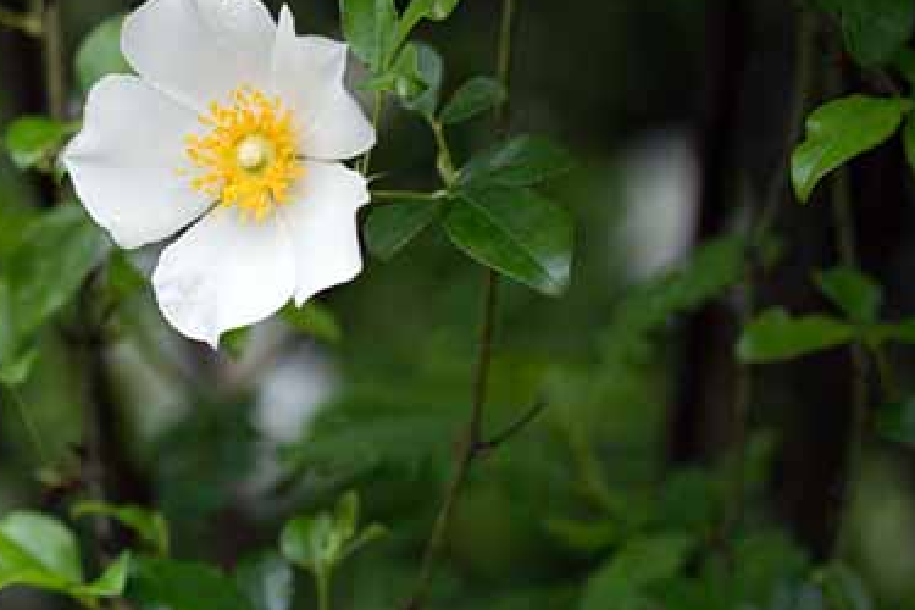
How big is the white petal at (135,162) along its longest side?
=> 35 mm
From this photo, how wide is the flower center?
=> 26 mm
